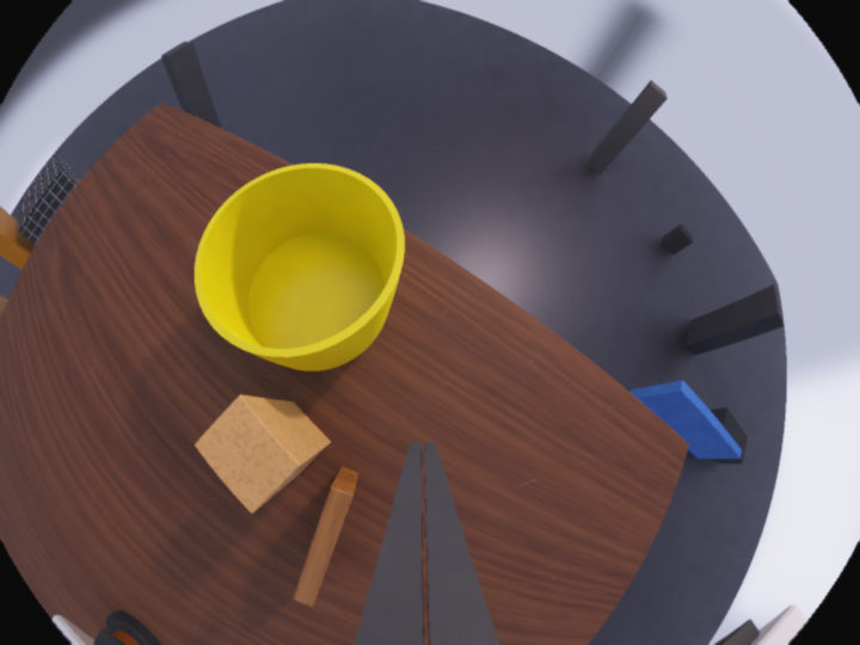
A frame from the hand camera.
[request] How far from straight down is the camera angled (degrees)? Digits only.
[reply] 20
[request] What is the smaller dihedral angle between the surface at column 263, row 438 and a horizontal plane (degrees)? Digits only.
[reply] 1
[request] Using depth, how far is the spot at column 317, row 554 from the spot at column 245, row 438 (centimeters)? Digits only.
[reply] 8.6
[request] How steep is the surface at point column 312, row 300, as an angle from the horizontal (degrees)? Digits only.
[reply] 0
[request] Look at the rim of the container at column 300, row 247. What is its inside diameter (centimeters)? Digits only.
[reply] 12.6
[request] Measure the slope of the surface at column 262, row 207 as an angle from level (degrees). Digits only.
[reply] 88
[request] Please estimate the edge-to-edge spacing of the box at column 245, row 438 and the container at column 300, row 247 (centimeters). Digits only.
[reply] 2.2
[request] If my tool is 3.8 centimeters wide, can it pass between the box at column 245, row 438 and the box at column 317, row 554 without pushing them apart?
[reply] no
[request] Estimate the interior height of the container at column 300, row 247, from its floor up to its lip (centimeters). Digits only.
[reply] 8.0
